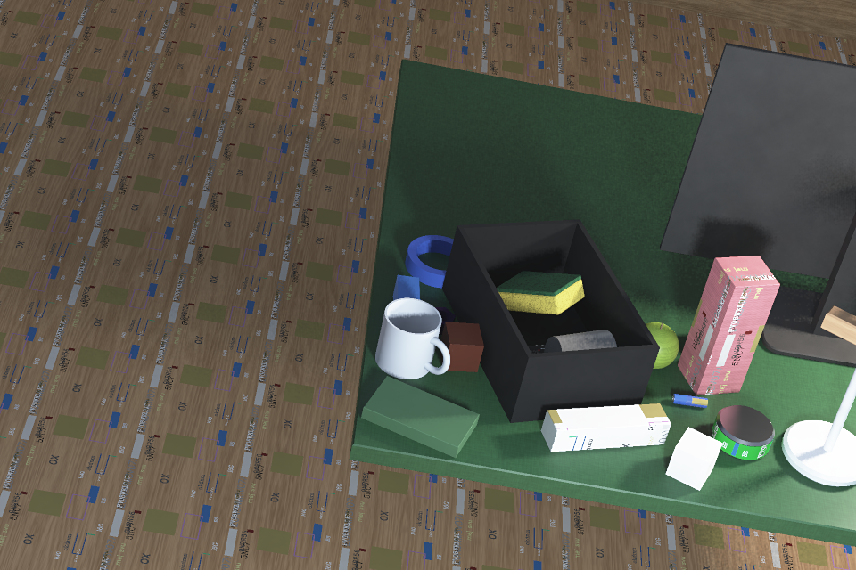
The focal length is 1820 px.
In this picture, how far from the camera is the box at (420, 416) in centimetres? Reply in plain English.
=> 248 cm or so.
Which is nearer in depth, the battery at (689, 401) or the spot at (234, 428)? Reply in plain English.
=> The closer one is the battery at (689, 401).
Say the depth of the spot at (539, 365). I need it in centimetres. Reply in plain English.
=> Close to 248 cm.
